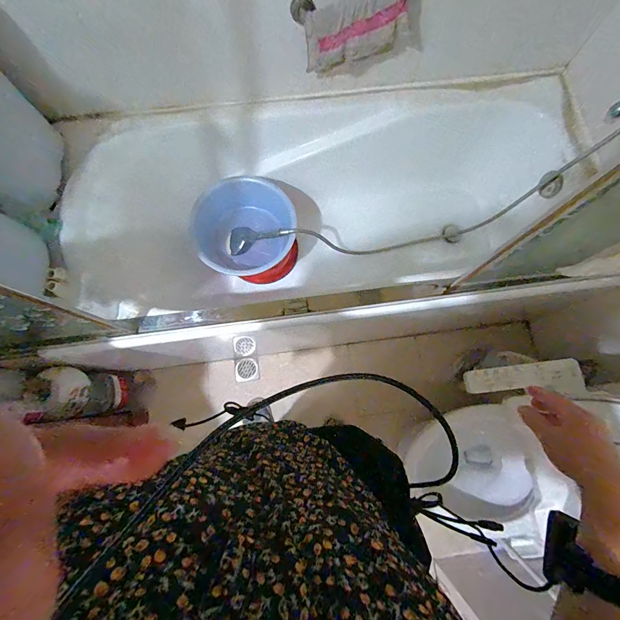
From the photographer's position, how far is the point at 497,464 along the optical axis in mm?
1094

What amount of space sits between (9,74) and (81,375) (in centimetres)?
86.1

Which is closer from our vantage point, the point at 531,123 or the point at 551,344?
the point at 531,123

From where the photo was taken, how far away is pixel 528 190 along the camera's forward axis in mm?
1249

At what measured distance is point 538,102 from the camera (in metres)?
1.112

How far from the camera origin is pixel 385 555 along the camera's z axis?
242 millimetres

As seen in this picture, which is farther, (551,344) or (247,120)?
(551,344)

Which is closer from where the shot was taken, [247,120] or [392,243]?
[247,120]

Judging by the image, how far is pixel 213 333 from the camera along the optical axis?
928mm

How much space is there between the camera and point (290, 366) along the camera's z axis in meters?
1.476

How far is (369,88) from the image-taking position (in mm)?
1111

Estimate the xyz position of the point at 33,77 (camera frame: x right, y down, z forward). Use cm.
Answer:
(-79.1, -66.6, 95.2)

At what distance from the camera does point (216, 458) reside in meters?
0.334

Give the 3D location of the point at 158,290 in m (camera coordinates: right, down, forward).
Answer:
(-0.509, -0.067, 1.115)

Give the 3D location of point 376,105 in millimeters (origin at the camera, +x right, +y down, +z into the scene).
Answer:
(227, -700, 1138)

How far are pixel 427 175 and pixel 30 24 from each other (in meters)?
1.285

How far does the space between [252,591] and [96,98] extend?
1.346 metres

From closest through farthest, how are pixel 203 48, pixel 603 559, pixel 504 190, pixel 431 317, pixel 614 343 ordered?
pixel 603 559, pixel 203 48, pixel 614 343, pixel 504 190, pixel 431 317

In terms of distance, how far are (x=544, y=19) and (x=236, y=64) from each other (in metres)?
0.985

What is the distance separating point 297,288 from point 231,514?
1145 mm

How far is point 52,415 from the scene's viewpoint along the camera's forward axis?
98.0 centimetres

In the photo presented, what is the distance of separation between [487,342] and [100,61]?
173.8 cm

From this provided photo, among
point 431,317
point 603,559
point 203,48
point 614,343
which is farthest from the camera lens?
point 431,317
